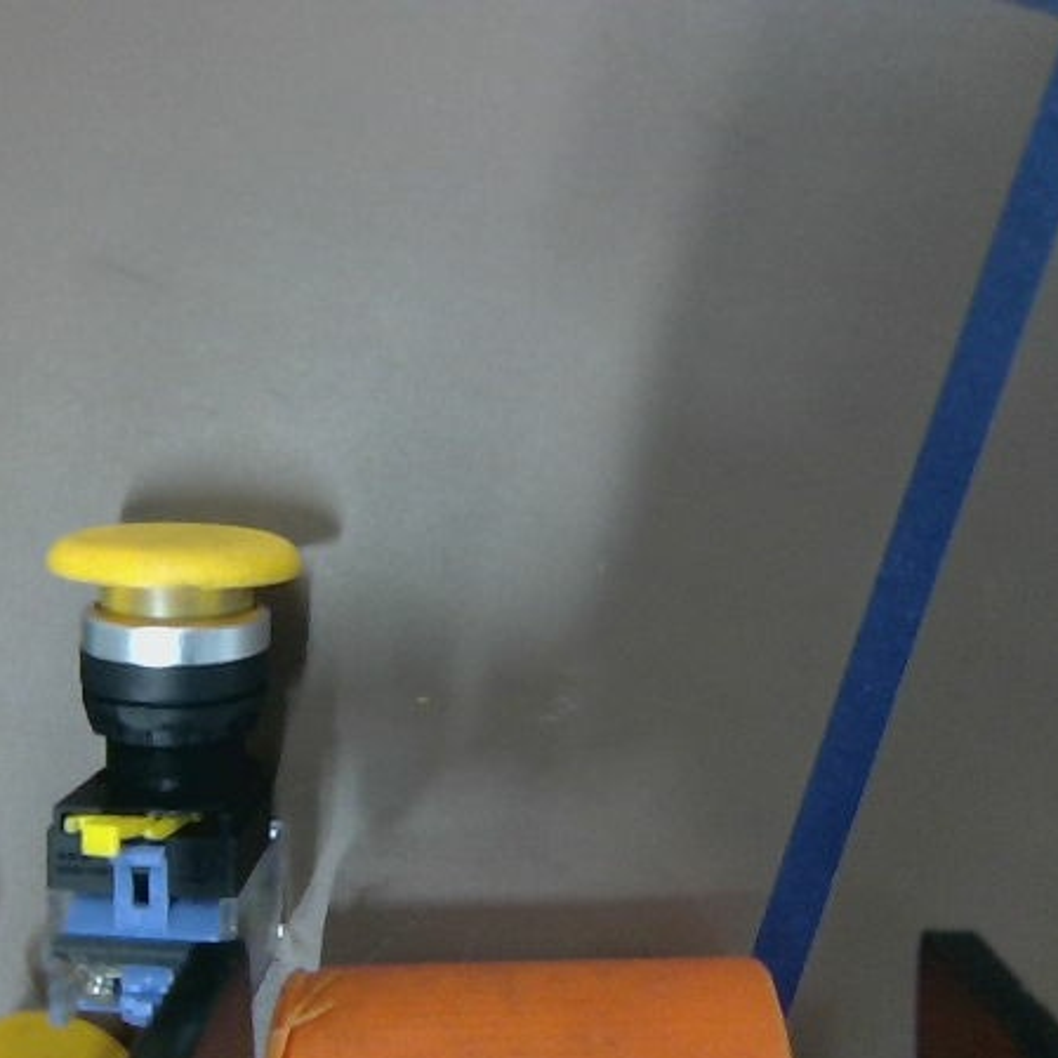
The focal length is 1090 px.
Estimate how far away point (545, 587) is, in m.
0.193
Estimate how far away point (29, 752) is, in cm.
20.1
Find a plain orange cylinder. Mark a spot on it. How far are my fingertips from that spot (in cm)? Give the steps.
Where the fingertips would meet: pixel (574, 961), depth ≈ 16.0 cm
Plain orange cylinder: pixel (637, 1042), depth ≈ 17.1 cm
Forward = object depth − fingertip depth = 17.1 − 16.0 = 1.1 cm
Right of the fingertips ≈ 1.1 cm
Down from the fingertips ≈ 1.7 cm
Total distance = √(forward² + right² + down²) = √(1.1² + 1.1² + 1.7²) = 2.3 cm
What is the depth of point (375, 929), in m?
0.204
